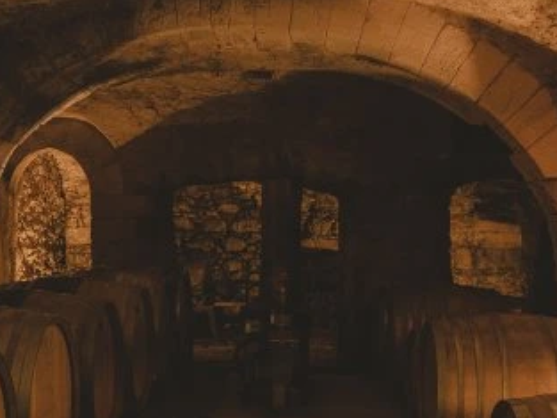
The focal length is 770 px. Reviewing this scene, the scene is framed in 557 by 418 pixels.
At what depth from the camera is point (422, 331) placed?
14.9 feet

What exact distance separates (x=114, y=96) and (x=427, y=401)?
5.23m

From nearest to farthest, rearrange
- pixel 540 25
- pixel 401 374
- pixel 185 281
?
pixel 540 25, pixel 401 374, pixel 185 281

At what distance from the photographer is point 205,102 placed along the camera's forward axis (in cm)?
853

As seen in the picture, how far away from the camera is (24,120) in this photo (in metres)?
5.69

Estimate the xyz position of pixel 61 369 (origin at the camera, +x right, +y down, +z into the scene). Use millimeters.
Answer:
(-1048, 773, 3609)

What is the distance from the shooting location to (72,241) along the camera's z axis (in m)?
11.9

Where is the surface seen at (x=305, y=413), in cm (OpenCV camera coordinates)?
(21, 162, 600)

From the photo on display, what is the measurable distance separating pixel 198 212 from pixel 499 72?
7.48 meters

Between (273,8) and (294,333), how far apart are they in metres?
2.59

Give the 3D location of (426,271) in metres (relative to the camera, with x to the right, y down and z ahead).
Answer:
(1.65, 0.71, 8.70)

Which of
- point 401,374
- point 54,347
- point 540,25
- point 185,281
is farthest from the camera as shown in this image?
point 185,281

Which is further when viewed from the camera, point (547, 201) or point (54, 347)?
point (547, 201)

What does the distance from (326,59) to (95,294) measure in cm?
258

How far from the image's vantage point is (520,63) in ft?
17.5

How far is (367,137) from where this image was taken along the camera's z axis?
873cm

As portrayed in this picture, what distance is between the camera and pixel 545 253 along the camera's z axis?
10.3 metres

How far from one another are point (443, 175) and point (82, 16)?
15.9 feet

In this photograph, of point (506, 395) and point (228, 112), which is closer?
point (506, 395)

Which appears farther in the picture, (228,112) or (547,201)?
(228,112)

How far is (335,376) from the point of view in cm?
769

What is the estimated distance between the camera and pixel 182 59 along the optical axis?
20.0 feet

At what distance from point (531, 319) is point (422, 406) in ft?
2.49
